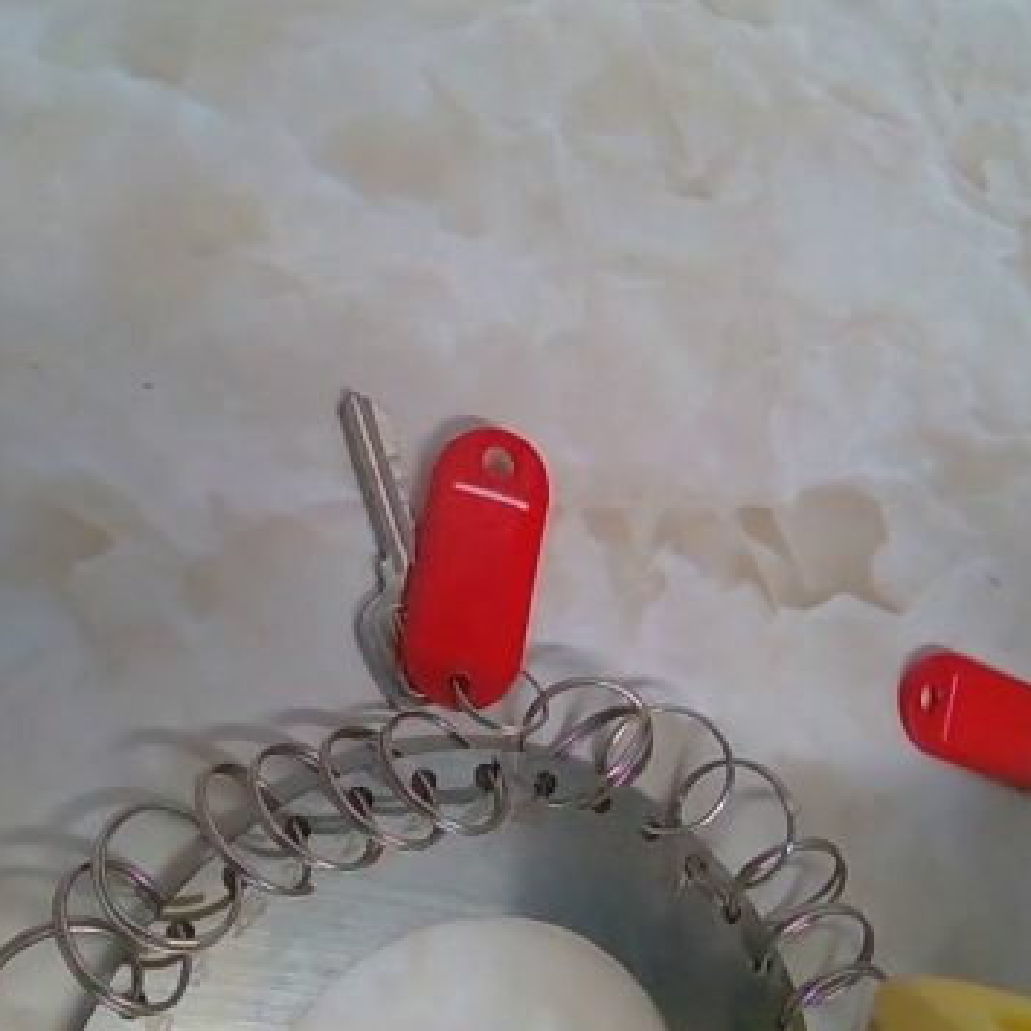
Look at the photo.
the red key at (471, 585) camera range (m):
0.190
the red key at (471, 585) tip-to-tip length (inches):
1.9
